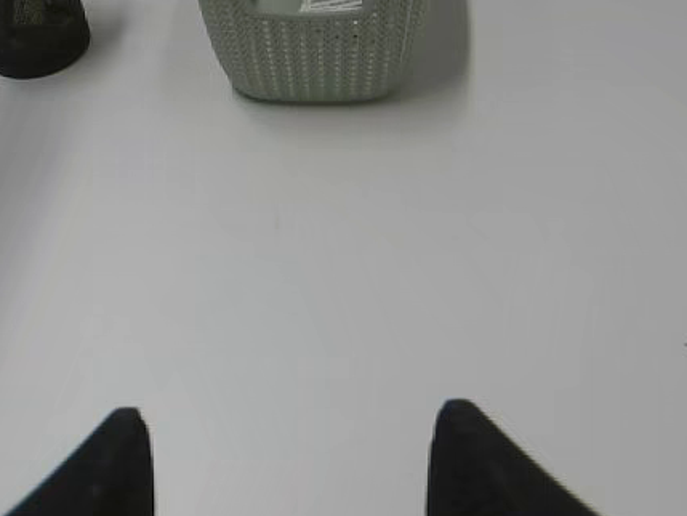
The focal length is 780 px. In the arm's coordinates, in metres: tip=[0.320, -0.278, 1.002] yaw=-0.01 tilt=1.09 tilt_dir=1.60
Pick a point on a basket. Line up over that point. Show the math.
Basket: pixel (314, 36)
Spot straight below the gripper: below the image
Gap right in the image ≈ 0.007 m
Gap up in the image ≈ 0.359 m
Image right, in the arm's axes = (cos(yaw), sin(yaw)) = (cos(-0.01), sin(-0.01)) = (1.000, -0.010)
Image up, in the arm's axes = (-sin(yaw), cos(yaw)) = (0.010, 1.000)
Move = gap right × image right + gap up × image up = 0.007 × (1.000, -0.010) + 0.359 × (0.010, 1.000) = (0.011, 0.359) m
New position = tip + move = (0.320, -0.278) + (0.011, 0.359) = (0.331, 0.081) m
Distance to move = √(0.011² + 0.359²) = 0.359 m
Lined up already (within 0.02 m)? 0.359 ≥ 0.02, so no
